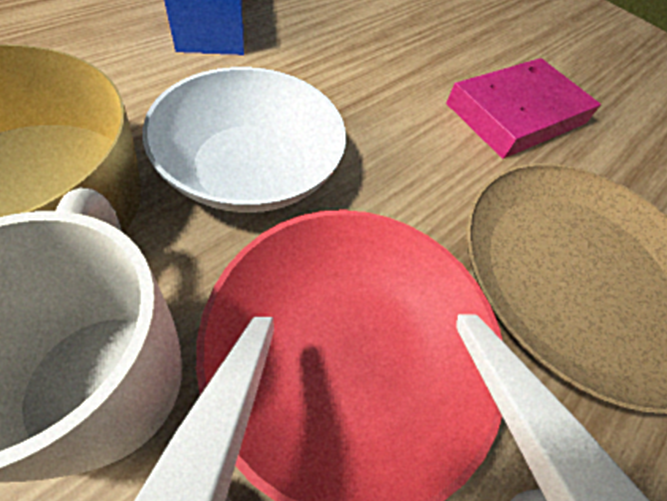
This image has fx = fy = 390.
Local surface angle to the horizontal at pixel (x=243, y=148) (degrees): 0
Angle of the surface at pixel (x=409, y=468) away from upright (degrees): 46
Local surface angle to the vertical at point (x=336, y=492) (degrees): 40
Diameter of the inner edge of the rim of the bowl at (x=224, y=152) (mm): 110
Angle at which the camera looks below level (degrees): 58
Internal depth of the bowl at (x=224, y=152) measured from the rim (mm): 31
